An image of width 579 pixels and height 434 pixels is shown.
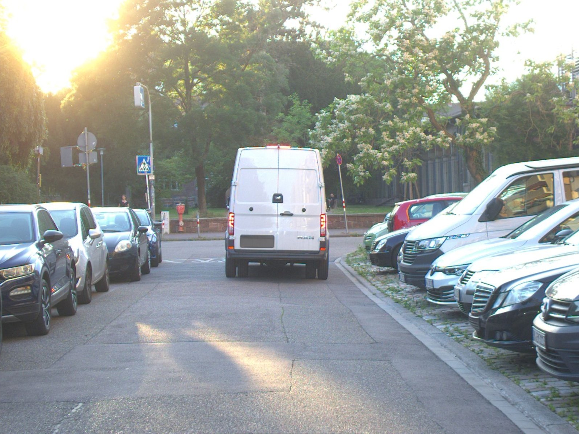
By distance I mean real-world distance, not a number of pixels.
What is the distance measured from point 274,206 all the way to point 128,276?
13.1ft

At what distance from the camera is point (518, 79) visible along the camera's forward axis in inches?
2014

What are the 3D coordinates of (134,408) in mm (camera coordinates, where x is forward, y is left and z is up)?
(9017, 1125, -1388)

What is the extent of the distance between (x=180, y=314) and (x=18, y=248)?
276 centimetres

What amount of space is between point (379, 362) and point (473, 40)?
38.3 m

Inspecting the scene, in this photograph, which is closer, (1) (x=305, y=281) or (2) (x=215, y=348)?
(2) (x=215, y=348)

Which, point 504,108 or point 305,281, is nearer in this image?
point 305,281

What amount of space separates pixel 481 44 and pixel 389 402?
4030 centimetres

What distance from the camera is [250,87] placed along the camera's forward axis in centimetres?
6886

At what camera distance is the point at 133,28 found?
2670 inches

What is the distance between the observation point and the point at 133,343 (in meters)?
13.2

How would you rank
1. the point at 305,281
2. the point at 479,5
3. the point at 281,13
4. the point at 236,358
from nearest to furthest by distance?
the point at 236,358 < the point at 305,281 < the point at 479,5 < the point at 281,13

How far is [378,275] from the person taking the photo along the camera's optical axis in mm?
25464

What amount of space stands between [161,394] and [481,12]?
134ft

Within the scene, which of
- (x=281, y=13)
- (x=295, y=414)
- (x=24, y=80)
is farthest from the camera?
(x=281, y=13)

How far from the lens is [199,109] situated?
2866 inches

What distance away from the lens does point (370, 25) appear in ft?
160

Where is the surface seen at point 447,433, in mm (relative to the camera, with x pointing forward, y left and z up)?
(8184, -1039, -1417)

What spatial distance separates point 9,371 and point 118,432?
3.31 metres

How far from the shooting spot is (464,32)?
48858 mm

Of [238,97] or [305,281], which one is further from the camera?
[238,97]

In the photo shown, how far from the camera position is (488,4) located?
5055 cm

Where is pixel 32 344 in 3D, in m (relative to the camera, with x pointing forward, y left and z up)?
(13.38, 2.78, -1.36)
